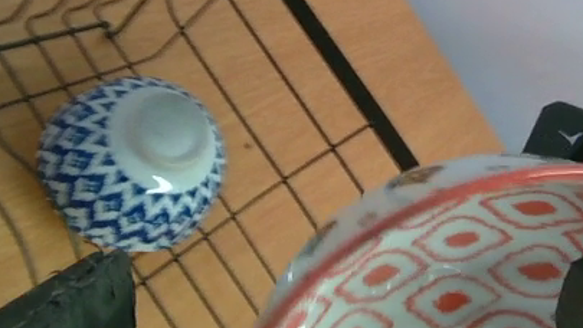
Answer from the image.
Q: To centre the red-patterned white bowl near (408, 324) in view, should the wrist camera pan left or right?
(A) left
(B) right
A: (B)
Q: To put the red-patterned white bowl near (408, 324) at the image centre by sliding the object itself, should it move left or right?
(A) right
(B) left
A: (B)
